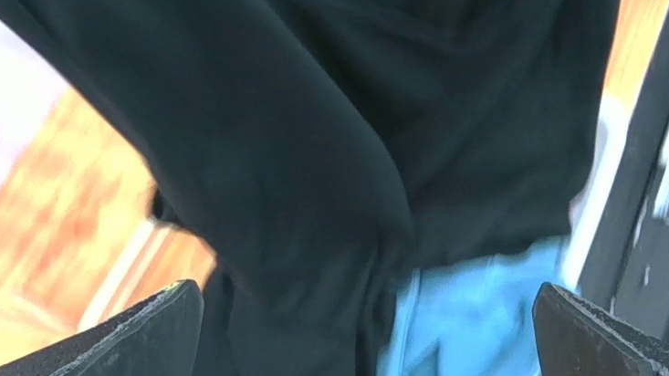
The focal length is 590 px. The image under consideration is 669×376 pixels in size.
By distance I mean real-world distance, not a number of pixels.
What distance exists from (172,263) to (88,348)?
0.594 meters

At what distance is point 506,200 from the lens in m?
0.428

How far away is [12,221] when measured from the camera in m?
0.764

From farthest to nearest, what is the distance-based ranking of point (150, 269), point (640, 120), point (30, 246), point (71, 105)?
point (71, 105) > point (30, 246) > point (150, 269) > point (640, 120)

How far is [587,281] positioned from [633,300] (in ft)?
0.142

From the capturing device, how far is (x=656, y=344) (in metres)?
0.097

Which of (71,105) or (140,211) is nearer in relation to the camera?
(140,211)

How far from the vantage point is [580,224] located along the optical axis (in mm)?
456

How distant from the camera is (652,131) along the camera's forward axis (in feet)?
1.919

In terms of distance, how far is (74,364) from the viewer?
0.298 feet

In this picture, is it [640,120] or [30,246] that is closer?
[640,120]

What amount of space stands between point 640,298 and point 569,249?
0.130 m

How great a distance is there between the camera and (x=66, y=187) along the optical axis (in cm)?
76.3

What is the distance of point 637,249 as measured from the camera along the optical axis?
0.537 m

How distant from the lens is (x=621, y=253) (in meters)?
0.541

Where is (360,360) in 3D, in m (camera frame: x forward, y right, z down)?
(0.425, 0.019, 0.126)

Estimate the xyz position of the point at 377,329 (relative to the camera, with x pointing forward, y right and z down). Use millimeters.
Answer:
(428, 32, 103)

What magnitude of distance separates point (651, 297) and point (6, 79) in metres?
0.776

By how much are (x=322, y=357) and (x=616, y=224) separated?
32.3 cm

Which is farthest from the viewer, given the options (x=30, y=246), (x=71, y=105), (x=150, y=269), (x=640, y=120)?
(x=71, y=105)

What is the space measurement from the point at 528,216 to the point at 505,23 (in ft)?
0.511

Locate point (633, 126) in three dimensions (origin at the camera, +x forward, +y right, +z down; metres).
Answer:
(0.593, 0.308, -0.063)
